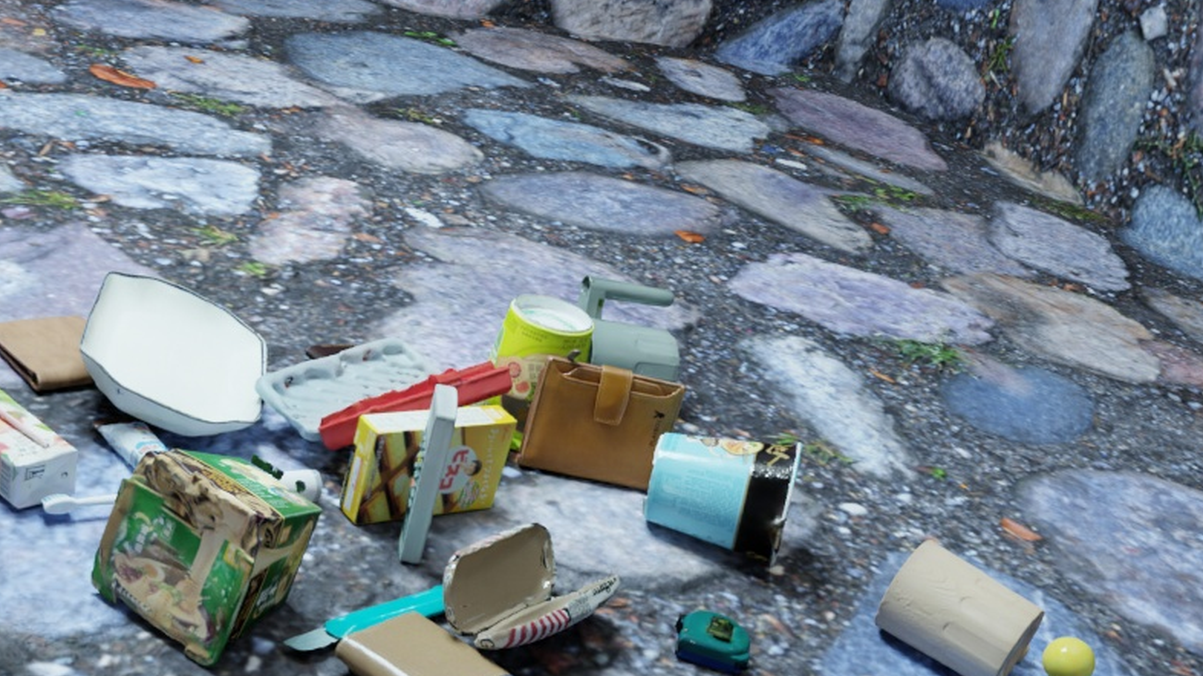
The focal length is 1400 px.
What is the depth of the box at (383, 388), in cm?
122.9
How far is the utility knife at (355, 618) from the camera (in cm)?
100.7
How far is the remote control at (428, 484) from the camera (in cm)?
107.6
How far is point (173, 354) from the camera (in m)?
1.21
